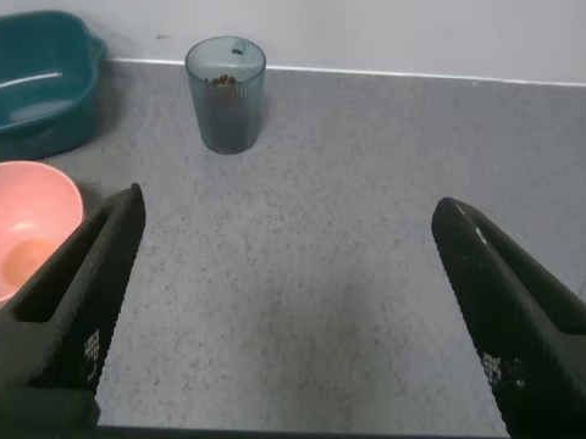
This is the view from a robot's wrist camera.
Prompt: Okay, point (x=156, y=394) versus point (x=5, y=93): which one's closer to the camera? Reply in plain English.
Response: Point (x=156, y=394), by the look of it.

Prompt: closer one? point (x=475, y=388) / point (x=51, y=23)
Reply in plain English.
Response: Point (x=475, y=388) is nearer.

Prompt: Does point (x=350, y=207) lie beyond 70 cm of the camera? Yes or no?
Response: No

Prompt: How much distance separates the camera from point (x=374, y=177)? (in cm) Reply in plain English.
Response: It's about 47.9 cm away.

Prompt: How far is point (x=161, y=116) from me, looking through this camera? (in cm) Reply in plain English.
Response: It's about 50.7 cm away.

